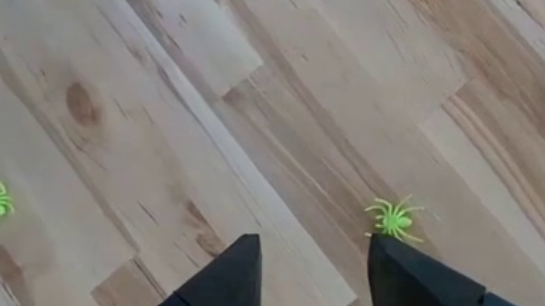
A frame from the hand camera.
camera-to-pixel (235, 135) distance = 285 millimeters
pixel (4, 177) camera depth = 307 millimeters
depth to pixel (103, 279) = 288 millimeters
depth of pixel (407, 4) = 278 millimeters
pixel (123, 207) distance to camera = 291 millimeters
